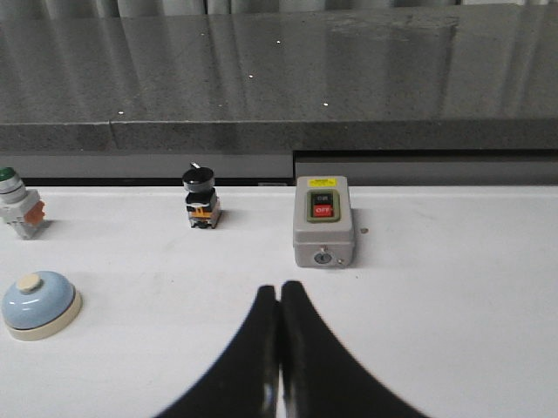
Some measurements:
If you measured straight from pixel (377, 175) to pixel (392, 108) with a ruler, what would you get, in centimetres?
8.5 centimetres

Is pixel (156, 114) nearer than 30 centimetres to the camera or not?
No

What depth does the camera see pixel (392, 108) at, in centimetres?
51.5 centimetres

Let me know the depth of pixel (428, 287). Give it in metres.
0.402 metres

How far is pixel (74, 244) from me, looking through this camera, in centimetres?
48.6 centimetres

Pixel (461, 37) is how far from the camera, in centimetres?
75.5 centimetres

